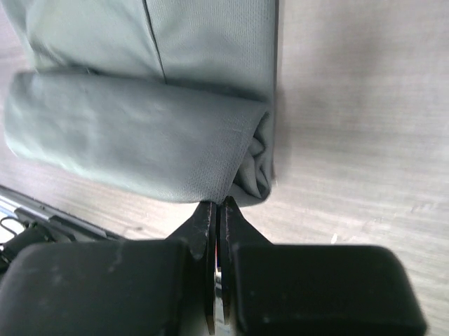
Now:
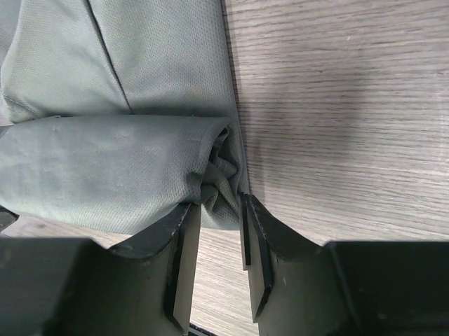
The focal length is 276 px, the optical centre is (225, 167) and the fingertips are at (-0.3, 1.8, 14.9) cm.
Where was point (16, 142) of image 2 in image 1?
[42, 94]
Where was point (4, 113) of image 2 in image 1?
[25, 53]
